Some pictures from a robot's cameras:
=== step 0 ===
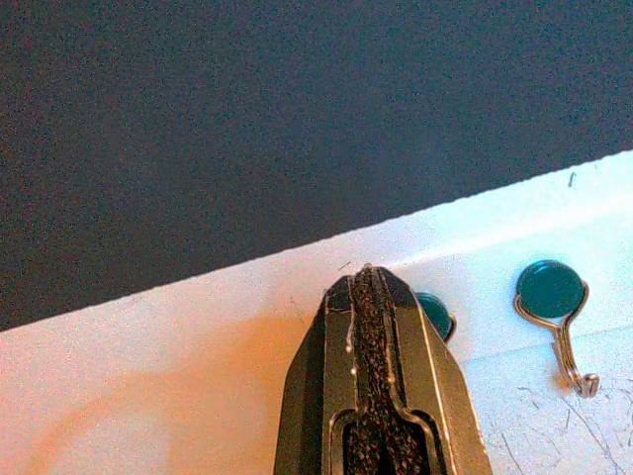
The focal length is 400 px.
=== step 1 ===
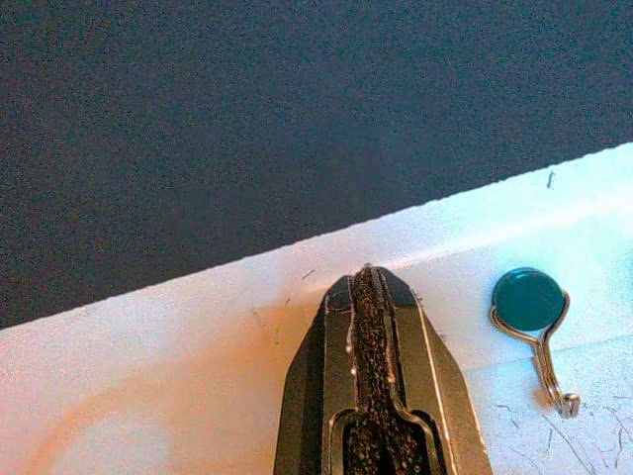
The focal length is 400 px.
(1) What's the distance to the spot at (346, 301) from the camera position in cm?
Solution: 8.7
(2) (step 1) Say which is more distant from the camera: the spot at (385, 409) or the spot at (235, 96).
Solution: spot at (235, 96)
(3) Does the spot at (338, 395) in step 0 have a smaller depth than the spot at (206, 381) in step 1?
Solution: Yes
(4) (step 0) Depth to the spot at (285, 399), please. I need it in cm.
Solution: 7.1
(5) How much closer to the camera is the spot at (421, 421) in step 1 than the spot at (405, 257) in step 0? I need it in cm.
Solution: 6.6
